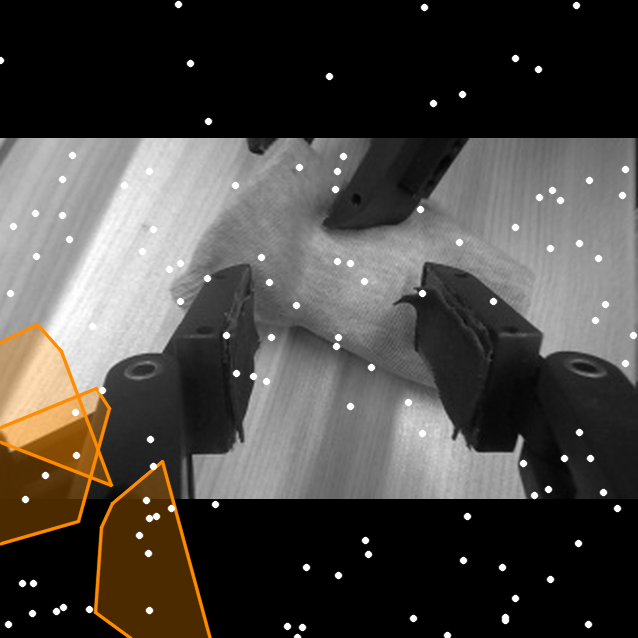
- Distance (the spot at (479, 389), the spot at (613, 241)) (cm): 10.4
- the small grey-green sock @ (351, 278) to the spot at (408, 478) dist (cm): 5.7
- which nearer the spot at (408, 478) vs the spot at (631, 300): spot at (408, 478)
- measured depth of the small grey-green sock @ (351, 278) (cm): 11.7
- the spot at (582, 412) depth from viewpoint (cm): 6.2
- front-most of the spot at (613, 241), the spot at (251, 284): spot at (251, 284)
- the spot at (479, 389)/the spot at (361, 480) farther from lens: spot at (361, 480)
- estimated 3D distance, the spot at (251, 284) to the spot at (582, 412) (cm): 6.7
